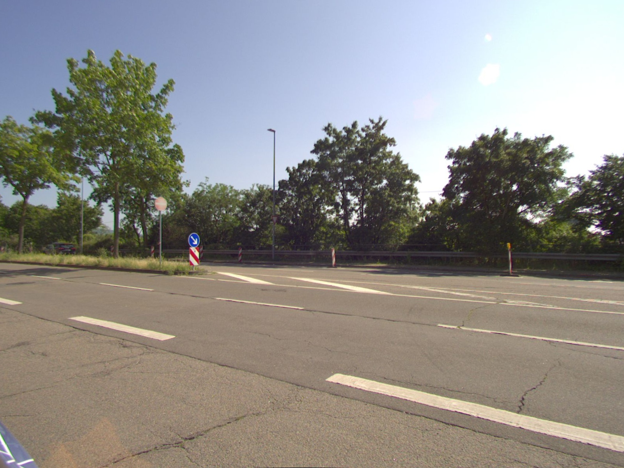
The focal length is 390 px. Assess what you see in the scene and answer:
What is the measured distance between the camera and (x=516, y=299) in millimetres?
8881

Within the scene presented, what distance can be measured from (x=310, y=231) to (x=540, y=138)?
16384mm

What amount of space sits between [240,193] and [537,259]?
23798 mm

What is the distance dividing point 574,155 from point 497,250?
682 centimetres

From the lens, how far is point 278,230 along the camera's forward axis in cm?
3514

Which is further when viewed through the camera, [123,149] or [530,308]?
[123,149]

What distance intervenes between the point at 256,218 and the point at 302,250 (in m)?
5.99

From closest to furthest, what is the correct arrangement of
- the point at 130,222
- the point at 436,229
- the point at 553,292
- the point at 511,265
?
1. the point at 553,292
2. the point at 511,265
3. the point at 436,229
4. the point at 130,222

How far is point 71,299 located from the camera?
30.8 feet

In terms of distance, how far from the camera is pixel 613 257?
1962cm

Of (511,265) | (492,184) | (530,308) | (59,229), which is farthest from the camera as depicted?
(59,229)

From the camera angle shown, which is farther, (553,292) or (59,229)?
(59,229)

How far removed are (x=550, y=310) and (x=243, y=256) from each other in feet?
87.7

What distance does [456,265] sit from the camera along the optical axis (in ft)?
74.9

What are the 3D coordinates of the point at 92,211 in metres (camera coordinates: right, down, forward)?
(-28.96, -2.95, 50.64)

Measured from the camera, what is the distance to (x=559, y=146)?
857 inches

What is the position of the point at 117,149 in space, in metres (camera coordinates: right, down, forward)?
(-9.54, -4.03, 18.82)

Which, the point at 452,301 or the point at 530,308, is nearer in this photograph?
the point at 530,308

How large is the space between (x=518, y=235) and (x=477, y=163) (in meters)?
4.52

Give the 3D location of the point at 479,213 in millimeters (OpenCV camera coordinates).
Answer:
(9734, -1133, 22885)

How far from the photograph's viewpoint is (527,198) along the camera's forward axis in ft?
70.9

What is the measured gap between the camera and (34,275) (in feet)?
53.9

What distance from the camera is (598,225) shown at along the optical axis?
22.7 m
